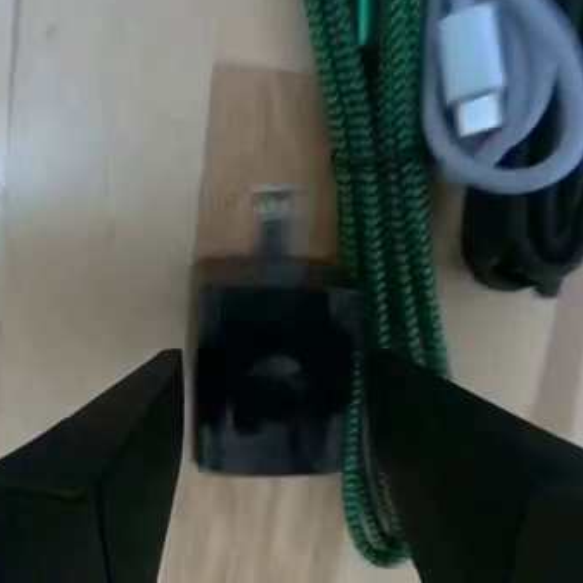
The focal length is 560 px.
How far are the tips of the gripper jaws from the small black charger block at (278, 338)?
8 mm from the fingertips.
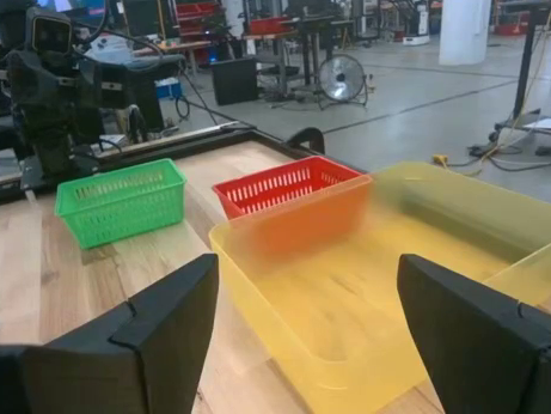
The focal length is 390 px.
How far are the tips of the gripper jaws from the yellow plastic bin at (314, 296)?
251 mm from the fingertips.
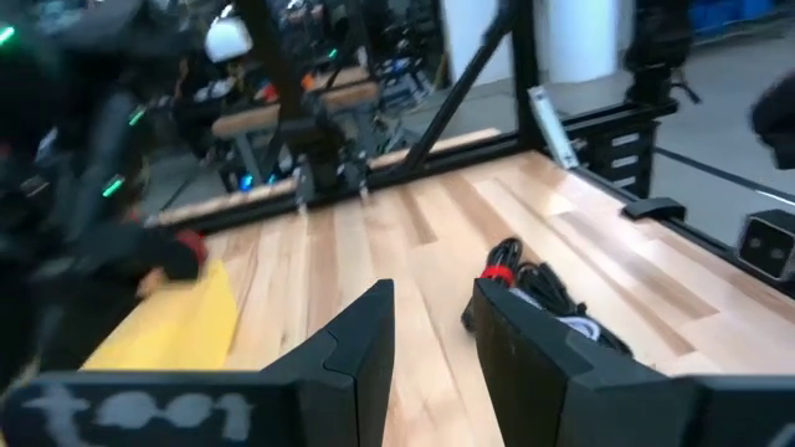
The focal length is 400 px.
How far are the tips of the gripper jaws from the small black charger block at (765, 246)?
372 mm from the fingertips.
